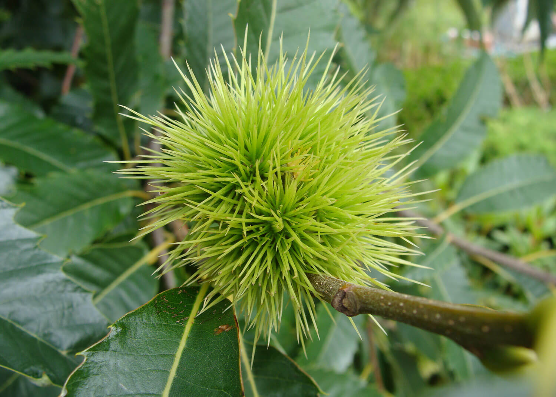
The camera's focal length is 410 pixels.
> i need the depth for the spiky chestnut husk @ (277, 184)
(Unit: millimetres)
96 mm
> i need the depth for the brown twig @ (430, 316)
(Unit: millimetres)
69 mm
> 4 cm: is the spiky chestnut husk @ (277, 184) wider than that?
Yes
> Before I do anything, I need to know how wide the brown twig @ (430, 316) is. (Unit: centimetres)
0.5 cm
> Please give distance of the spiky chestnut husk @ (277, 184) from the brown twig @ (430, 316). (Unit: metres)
0.043 m
